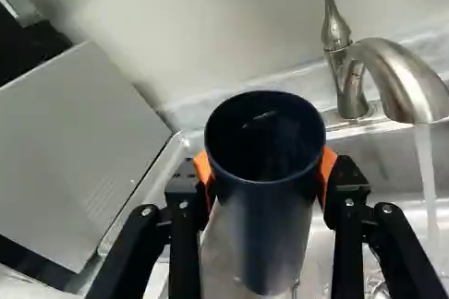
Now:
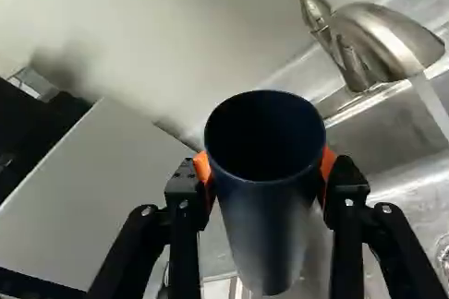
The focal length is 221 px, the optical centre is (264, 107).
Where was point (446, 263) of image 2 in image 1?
[377, 295]
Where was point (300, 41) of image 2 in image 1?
[305, 53]
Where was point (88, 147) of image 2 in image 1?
[56, 88]
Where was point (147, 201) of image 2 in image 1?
[103, 164]
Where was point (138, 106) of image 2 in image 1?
[120, 62]
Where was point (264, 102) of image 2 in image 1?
[289, 106]
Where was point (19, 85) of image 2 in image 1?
out of view
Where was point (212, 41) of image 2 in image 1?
[223, 24]
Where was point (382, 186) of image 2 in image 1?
hidden
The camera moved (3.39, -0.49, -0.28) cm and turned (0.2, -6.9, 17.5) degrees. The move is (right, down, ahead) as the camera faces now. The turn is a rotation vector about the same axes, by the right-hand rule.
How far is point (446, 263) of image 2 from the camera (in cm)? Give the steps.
In image 1: (377, 295)
Lens distortion: too large to triangulate
Depth by eye ≈ 35.6 cm
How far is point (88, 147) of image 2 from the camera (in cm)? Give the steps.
In image 1: (56, 88)
Lens distortion: small
Without the rotation = (56, 88) rotated by (-0.2, 6.9, -17.5) degrees = (104, 144)
Parallax in x = 104 − 88 = 16 px
Pixels from centre = 104 − 264 = -160 px
Depth = (focal length × move right − pixels from centre × move ahead) / parallax = (221 × 3.39 − (-160) × (-0.28)) / 16 = (749.19 − 44.8) / 16 = 704.39 / 16 = 44.0 cm
